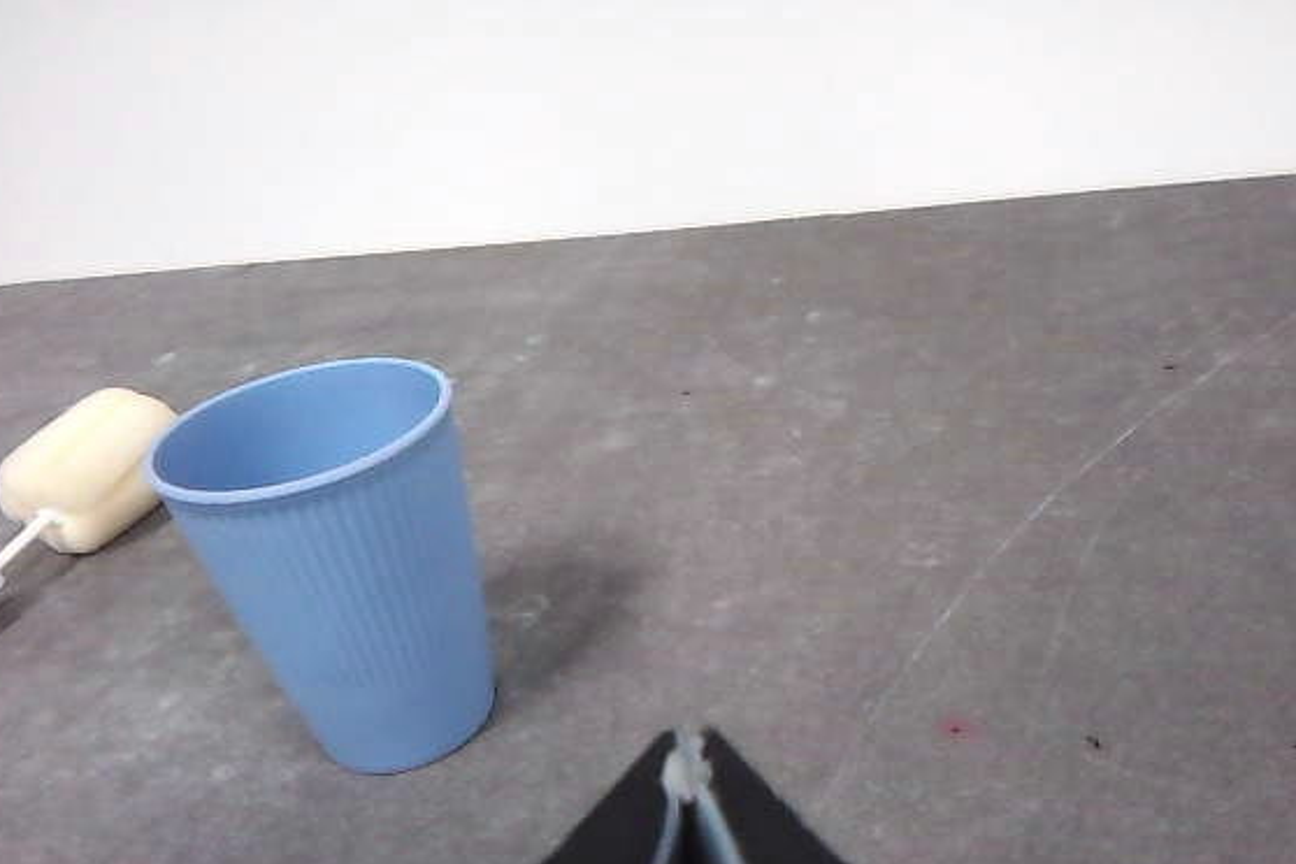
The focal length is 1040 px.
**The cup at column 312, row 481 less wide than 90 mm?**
Yes.

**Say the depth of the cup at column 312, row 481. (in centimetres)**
That's 25.2 cm.

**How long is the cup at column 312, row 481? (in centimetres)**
Probably 11.9 cm.

